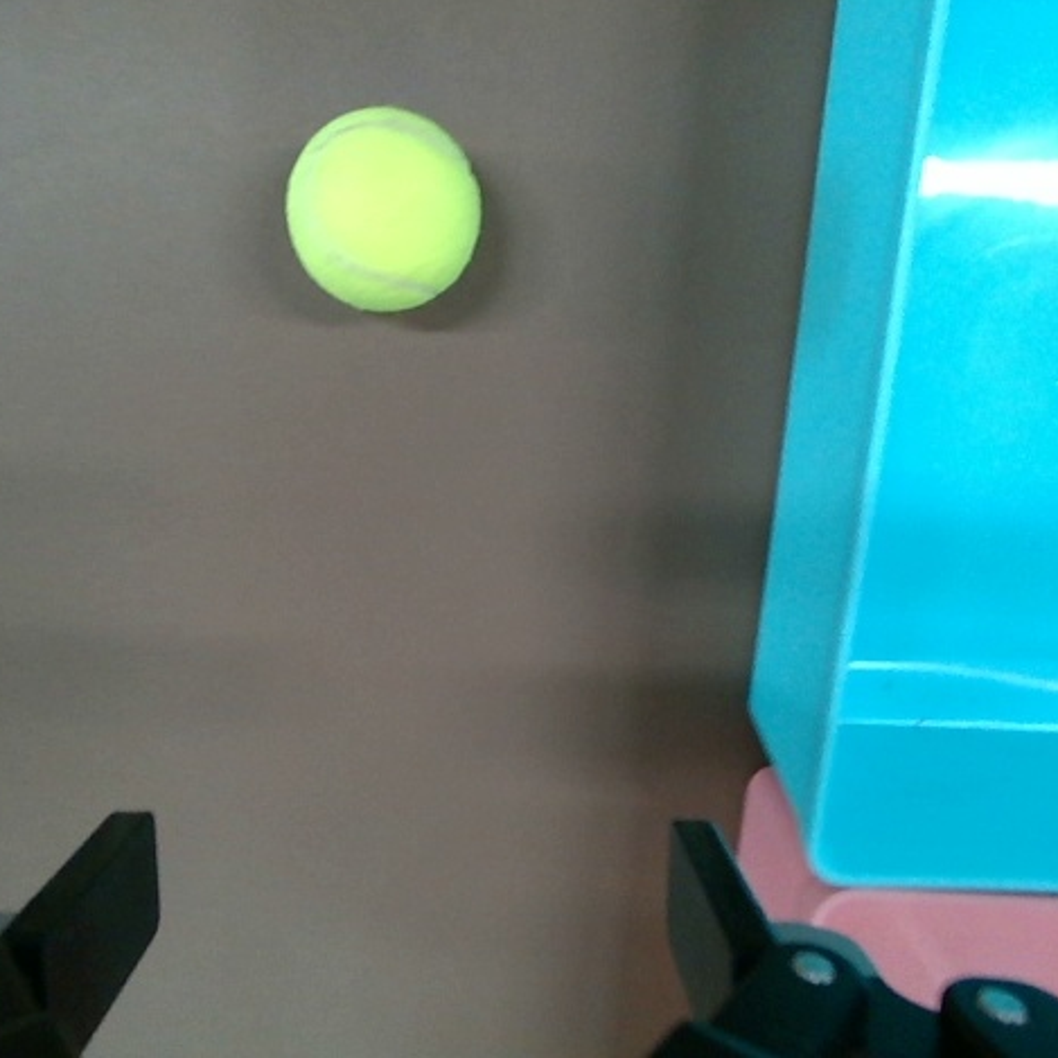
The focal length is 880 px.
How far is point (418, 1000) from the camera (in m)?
0.429
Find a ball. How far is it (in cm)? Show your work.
Pixel: (386, 210)
Endpoints: (383, 107), (383, 312)
Apparent size = 312 - 107 = 205 px
Physical size ≈ 6.8 cm
Depth = focal length * physical size / apparent size = 880 * 6.8 / 205 = 29.2 cm
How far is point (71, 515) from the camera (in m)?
0.374
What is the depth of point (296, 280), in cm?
34.9
